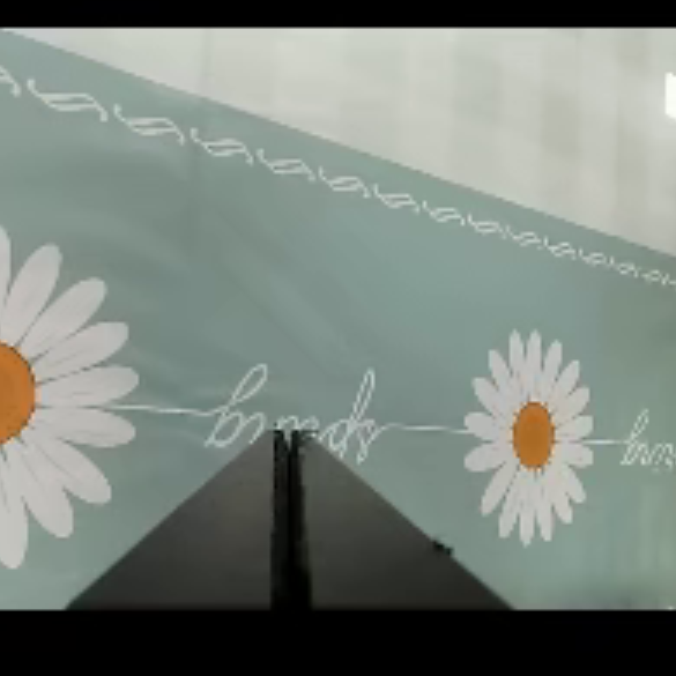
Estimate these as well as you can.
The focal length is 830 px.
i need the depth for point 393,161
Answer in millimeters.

426 millimeters

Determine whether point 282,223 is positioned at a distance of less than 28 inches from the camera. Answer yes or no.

Yes

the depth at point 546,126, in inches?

20.1 inches

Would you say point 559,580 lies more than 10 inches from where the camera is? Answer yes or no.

Yes

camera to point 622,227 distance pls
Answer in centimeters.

56.0 centimeters

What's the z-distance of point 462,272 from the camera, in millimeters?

456 millimeters

